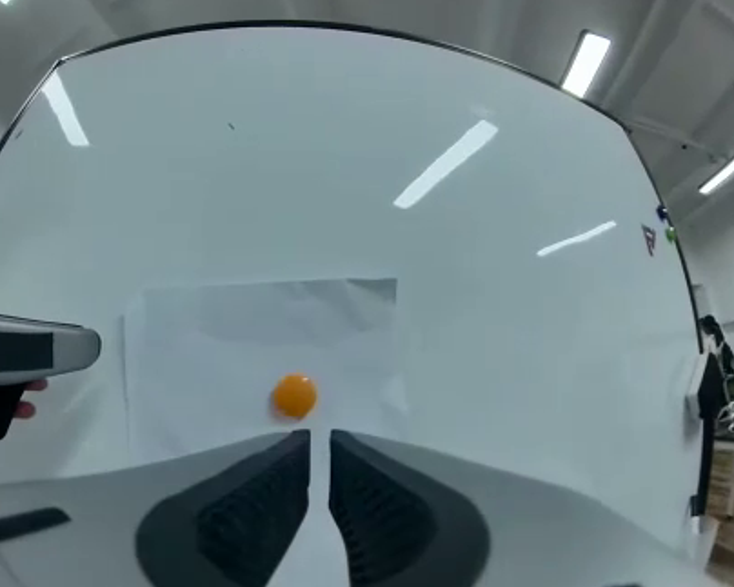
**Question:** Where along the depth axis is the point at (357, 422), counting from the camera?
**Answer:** Approx. 189 mm

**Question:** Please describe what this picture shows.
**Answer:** The picture shows a dark-jawed gripper in front of a glossy white board with a small, rounded orange object on a pale sheet of paper, while part of another device and some fingertips are visible at the left edge.

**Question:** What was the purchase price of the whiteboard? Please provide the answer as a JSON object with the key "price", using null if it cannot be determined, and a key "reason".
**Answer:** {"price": null, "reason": "The price of the whiteboard cannot be determined from the photo."}

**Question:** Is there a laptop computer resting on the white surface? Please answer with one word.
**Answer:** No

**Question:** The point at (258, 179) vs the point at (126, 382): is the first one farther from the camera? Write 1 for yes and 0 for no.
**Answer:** 1

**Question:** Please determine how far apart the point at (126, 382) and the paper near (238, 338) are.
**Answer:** Approx. 100 mm

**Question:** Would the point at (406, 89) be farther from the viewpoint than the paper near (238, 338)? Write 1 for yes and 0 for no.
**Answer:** 1

